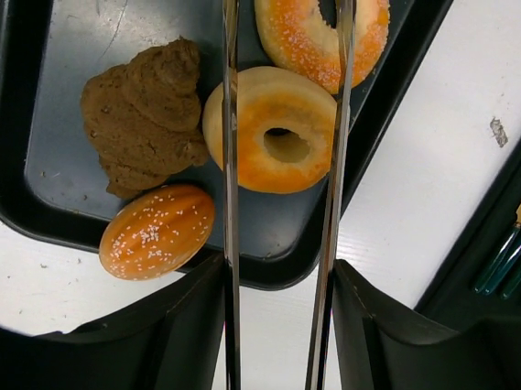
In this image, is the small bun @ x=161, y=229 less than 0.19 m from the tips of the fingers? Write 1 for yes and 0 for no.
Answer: 1
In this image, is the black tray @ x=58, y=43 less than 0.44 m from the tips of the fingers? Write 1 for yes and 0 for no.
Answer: 1
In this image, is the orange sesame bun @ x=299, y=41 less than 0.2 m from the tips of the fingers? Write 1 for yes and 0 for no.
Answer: 1
